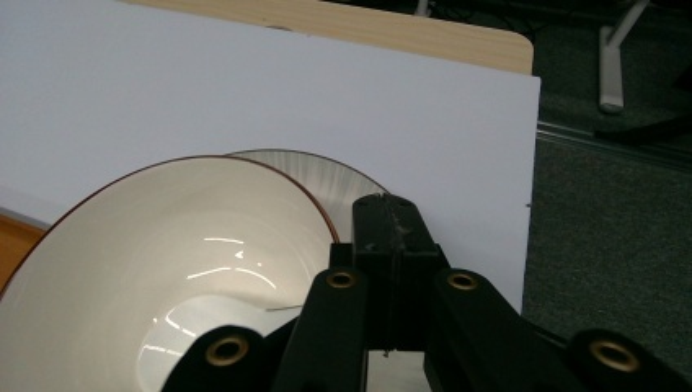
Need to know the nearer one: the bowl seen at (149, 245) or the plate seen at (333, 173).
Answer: The bowl is closer to the camera.
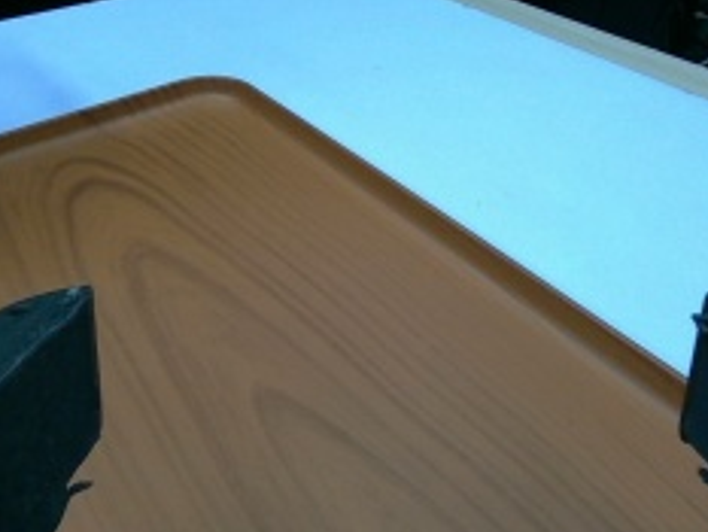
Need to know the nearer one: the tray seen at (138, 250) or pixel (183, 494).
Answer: Pixel (183, 494) is closer to the camera.
